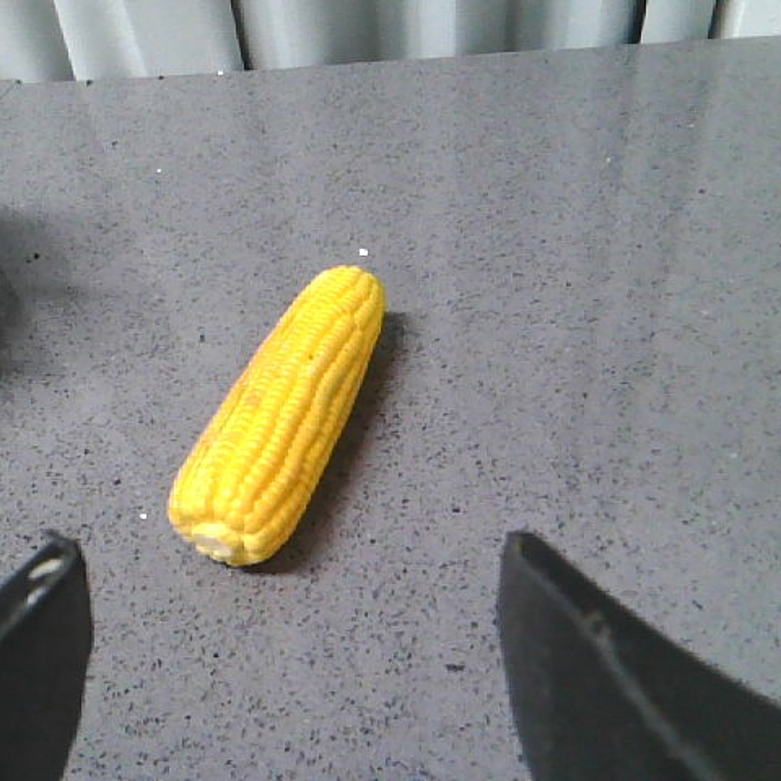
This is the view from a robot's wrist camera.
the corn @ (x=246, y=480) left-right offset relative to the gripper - Left: 15 millimeters
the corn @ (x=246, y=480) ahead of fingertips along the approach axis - 160 millimeters
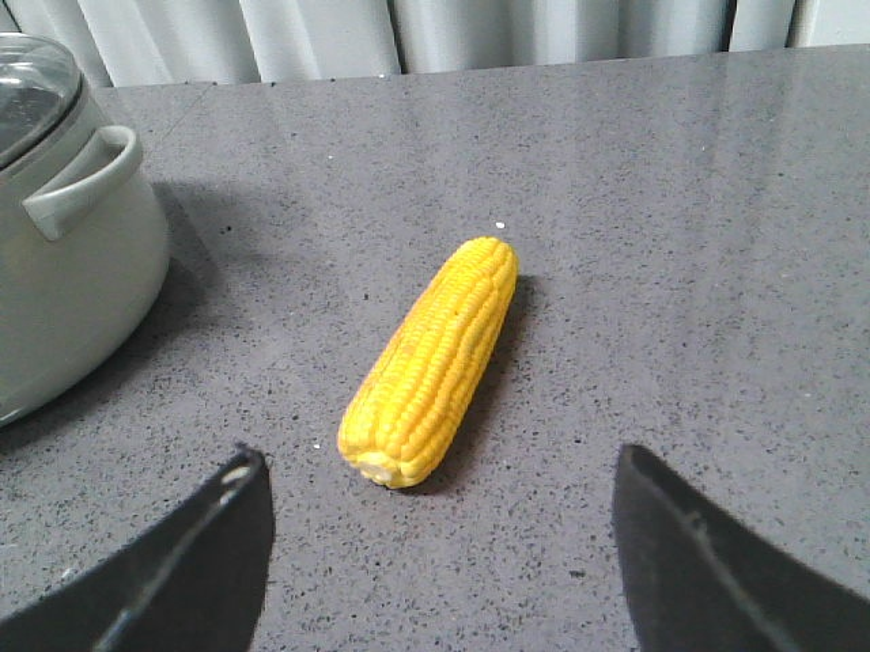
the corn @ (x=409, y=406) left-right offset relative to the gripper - Left: 12 millimeters
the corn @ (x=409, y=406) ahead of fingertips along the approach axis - 163 millimeters
